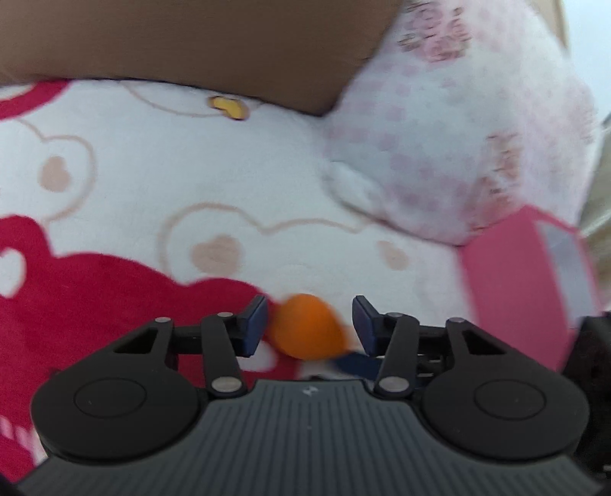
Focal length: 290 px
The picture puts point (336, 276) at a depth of 21.3 cm.
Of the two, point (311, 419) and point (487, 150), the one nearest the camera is point (311, 419).
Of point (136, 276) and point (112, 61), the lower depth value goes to point (136, 276).
